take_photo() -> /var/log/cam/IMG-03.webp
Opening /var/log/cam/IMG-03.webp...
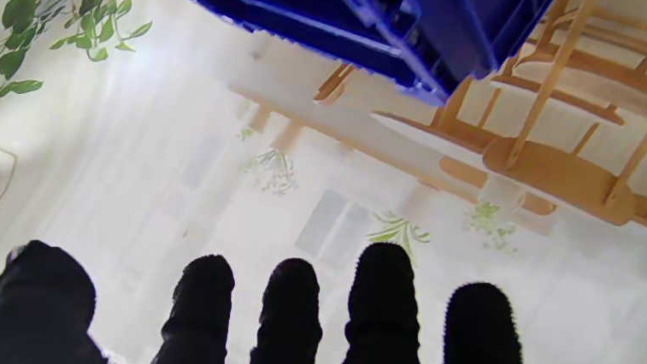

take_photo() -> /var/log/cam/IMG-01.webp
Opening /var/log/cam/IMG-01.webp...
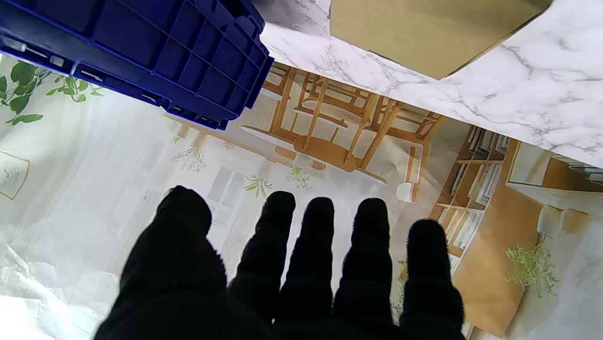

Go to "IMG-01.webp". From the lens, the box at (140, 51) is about 0.179 m away.
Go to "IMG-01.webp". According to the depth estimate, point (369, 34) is 0.200 m from the camera.
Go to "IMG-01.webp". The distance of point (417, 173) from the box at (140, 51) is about 0.638 m.
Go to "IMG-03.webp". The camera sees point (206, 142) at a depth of 0.733 m.
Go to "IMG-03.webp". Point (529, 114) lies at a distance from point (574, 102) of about 0.049 m.
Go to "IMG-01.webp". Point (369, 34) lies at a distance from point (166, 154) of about 0.680 m.
